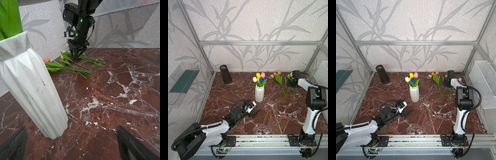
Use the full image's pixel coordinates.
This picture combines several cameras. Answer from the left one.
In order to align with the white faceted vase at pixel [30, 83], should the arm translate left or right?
left
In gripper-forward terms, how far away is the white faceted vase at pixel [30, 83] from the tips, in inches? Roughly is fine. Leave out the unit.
3
